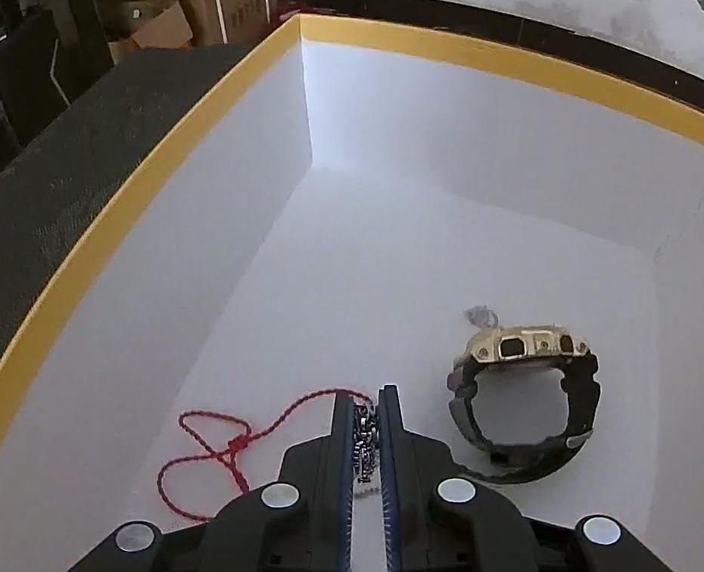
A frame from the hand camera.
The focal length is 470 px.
Does the point at (x=225, y=216) sit beyond the 10 centimetres mark from the camera?
a) Yes
b) No
a)
What's the 3D distance the point at (x=602, y=223) to the yellow box at (x=115, y=266)?
a) 49 centimetres
b) 26 centimetres
c) 94 centimetres
d) 13 centimetres
b)
So how far away from us is the point at (x=668, y=61) in this picture?
a) 51 centimetres
b) 247 centimetres
c) 112 centimetres
c)
The point at (x=184, y=291) closer than the yellow box at (x=115, y=266)?
a) Yes
b) No
b)
how much behind the point at (x=111, y=508) is the point at (x=602, y=223)
a) 9 centimetres
b) 16 centimetres
a)
So is the point at (x=183, y=413) further from the camera than 40 centimetres, would you say?
a) Yes
b) No
b)
Camera-to-point at (x=575, y=495) range?
a) 12 centimetres
b) 27 centimetres
c) 18 centimetres
c)
What's the spatial distance between the point at (x=184, y=291) and the point at (x=575, y=495)?
a) 35 centimetres
b) 64 centimetres
c) 20 centimetres
c)
